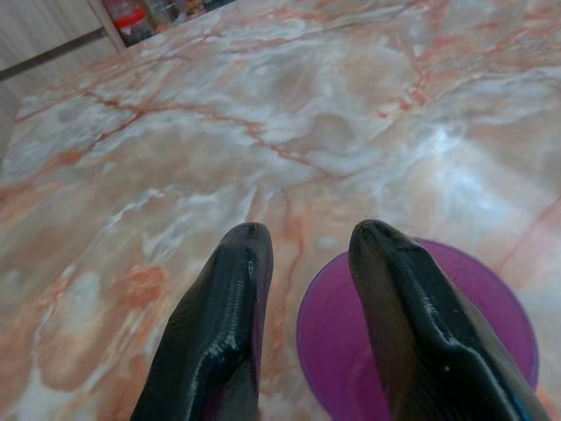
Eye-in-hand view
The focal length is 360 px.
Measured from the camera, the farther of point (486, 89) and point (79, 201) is point (79, 201).
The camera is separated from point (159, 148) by 40.6 centimeters.
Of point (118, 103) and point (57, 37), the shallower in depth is point (118, 103).
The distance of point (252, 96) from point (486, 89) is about 25.2 centimeters.
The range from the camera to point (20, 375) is 24.6 centimeters.
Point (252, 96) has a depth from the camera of 43.4 centimeters.
